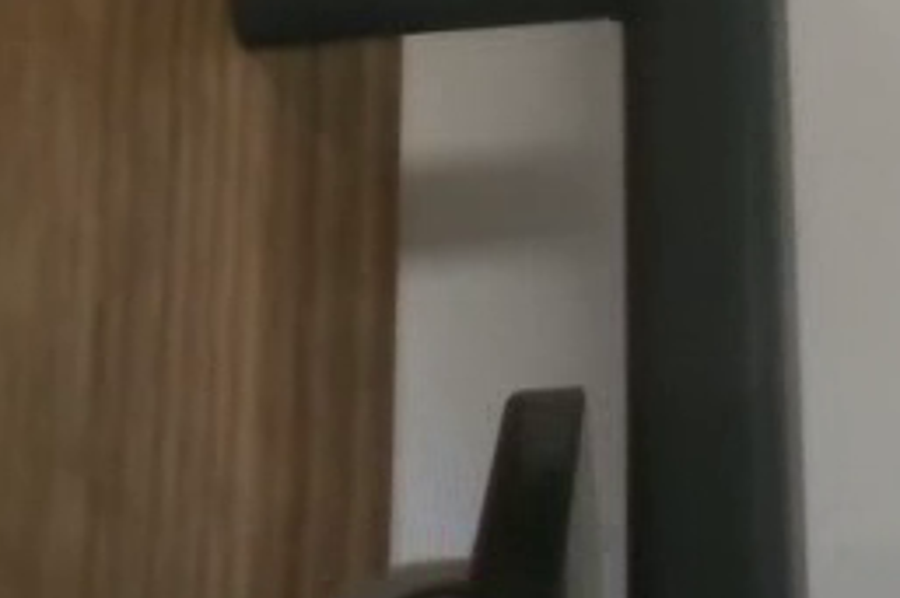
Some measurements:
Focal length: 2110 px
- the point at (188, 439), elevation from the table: 2.9 in
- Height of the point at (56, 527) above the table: 3.8 in
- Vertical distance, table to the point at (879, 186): 0.0 in
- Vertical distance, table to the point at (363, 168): 1.0 in
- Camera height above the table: 10.0 in
